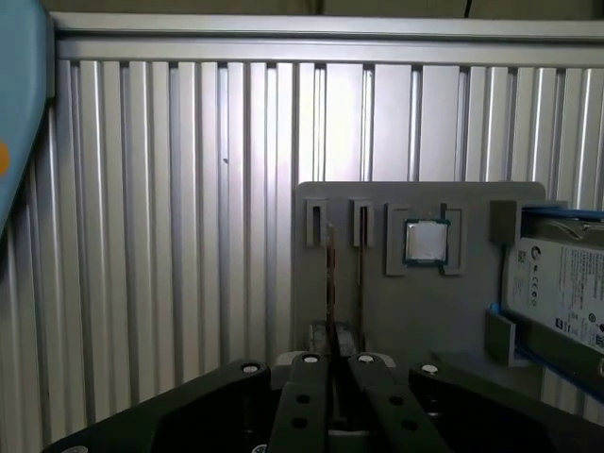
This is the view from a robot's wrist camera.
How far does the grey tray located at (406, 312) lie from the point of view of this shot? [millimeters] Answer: The depth is 310 millimeters.
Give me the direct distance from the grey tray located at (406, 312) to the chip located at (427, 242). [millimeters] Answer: I'd say 63 millimeters.
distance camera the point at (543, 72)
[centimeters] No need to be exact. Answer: Roughly 30 centimeters from the viewpoint.
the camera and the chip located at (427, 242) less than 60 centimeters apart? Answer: yes
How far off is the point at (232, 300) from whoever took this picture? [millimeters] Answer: Close to 316 millimeters.
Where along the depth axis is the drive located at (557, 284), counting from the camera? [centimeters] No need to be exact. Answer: The camera is 24 centimeters from the drive located at (557, 284).
